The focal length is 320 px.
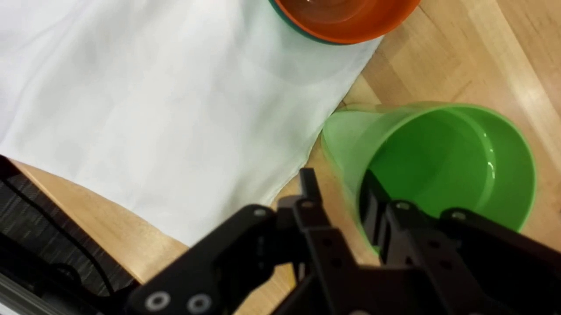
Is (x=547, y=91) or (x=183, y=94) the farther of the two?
(x=547, y=91)

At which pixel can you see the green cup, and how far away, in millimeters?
(456, 161), 204 millimeters

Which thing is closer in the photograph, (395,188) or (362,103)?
(395,188)

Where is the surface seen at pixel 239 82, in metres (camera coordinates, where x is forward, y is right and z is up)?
(0.277, -0.036, 0.065)

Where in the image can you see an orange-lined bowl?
(346, 22)

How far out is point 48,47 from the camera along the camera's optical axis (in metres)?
0.256

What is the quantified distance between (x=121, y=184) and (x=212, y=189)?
0.079 m

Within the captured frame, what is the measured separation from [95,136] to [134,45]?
84 millimetres

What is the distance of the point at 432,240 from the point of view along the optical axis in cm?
9.9

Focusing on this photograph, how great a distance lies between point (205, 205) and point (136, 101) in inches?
4.28

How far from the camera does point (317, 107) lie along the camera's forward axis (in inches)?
11.44

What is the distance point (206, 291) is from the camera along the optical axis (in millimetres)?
85

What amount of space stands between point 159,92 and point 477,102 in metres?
0.295

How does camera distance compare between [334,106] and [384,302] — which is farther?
[334,106]

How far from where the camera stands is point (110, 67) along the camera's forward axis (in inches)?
10.32

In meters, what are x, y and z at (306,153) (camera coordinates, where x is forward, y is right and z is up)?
(0.300, 0.024, 0.003)

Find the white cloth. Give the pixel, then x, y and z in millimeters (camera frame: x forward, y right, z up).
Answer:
(175, 110), at (276, -90, 41)

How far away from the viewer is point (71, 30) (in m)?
0.253

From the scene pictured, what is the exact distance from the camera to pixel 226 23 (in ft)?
0.868

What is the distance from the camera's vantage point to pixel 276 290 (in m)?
0.333
